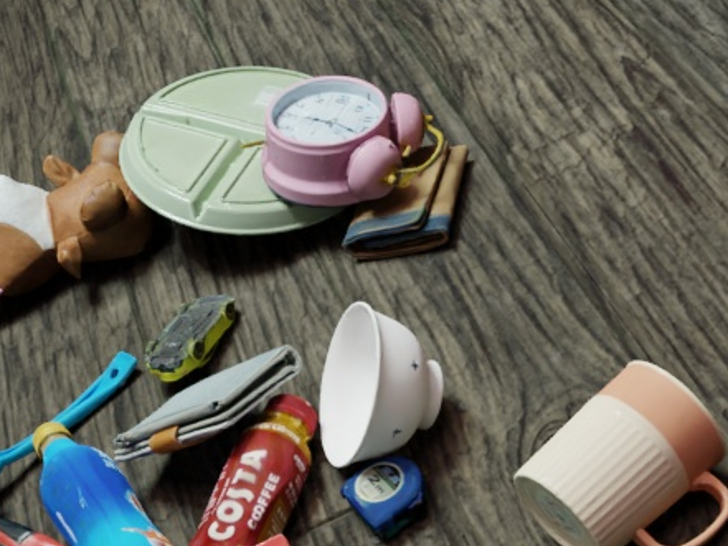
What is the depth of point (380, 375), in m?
1.05
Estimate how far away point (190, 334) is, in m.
1.24
